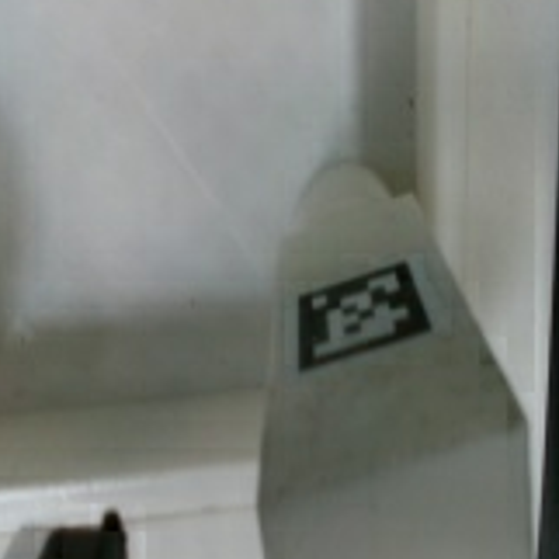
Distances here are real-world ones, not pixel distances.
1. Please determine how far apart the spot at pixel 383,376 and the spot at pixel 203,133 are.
84 millimeters
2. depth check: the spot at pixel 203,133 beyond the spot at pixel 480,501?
yes
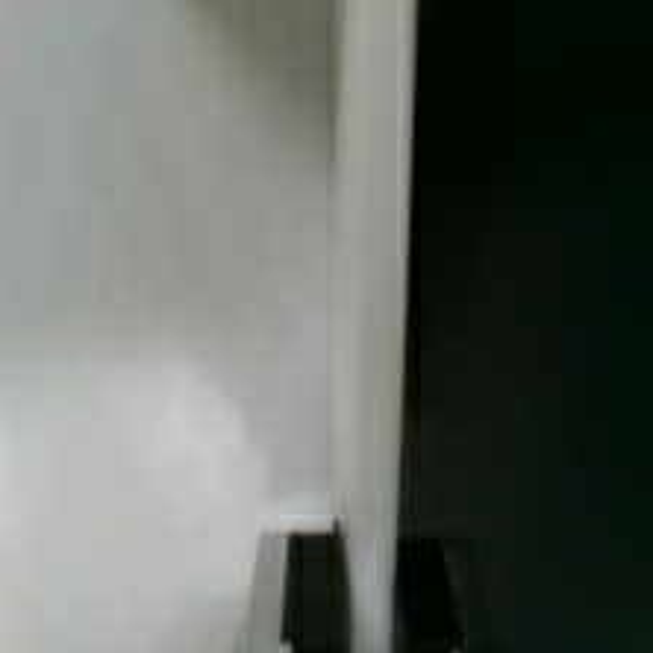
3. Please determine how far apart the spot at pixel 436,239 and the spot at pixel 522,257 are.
21 millimeters
